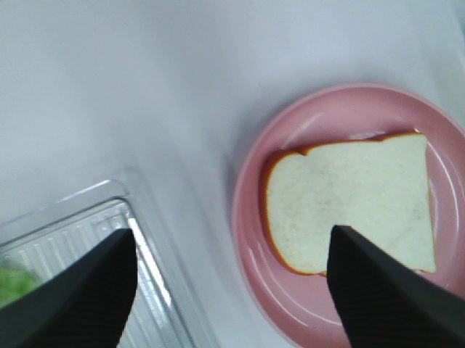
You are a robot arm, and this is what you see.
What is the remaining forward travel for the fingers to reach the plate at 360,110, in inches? 6.9 in forward.
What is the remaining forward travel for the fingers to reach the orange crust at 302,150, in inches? 6.0 in forward.
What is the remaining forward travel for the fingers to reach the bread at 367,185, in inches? 5.6 in forward.
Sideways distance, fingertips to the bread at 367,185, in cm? Probably 10.4 cm to the right.
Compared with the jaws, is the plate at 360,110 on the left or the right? Looks like right.
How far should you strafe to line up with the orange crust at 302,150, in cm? Around 5.6 cm to the right.
